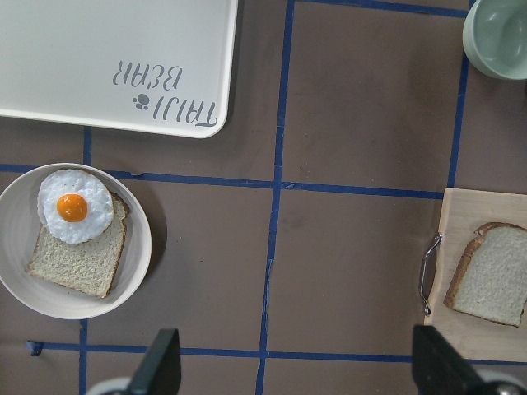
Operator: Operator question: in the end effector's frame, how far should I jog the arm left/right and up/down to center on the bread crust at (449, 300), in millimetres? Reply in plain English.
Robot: Move 235mm right and 114mm down.
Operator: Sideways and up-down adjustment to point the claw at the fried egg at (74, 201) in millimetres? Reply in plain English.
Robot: The offset is 241mm left and 26mm up.
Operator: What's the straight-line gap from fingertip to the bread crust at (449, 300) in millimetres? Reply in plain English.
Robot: Roughly 433mm.
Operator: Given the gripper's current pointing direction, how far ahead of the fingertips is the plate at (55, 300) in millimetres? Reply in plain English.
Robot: 322mm or so.
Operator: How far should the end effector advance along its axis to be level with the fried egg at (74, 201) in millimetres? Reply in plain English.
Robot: It's 300mm.
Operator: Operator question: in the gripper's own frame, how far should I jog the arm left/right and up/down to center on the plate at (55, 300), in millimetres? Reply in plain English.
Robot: It's 283mm left and 105mm down.
